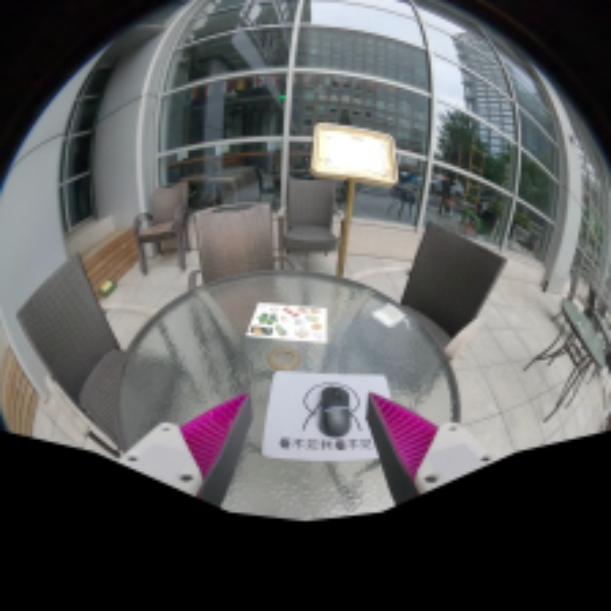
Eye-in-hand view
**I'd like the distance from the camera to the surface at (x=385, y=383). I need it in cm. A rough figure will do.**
53 cm.

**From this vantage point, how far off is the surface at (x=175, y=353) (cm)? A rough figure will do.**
Close to 56 cm.

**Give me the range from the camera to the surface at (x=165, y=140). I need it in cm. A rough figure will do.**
About 219 cm.

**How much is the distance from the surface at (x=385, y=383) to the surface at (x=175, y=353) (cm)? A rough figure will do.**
My estimate is 54 cm.

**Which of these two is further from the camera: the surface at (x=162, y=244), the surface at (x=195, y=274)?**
The surface at (x=162, y=244) is the more distant one.

